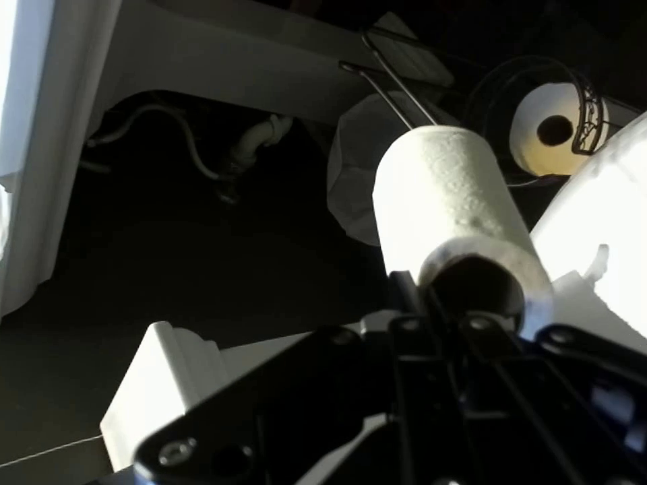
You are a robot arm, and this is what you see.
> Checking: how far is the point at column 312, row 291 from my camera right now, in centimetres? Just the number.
91.8
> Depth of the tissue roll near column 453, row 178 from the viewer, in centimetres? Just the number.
17.6
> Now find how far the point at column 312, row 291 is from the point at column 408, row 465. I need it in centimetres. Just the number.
84.6
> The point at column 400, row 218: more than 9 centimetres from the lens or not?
yep
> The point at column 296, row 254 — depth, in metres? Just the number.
0.967
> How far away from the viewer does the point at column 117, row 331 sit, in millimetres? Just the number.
680
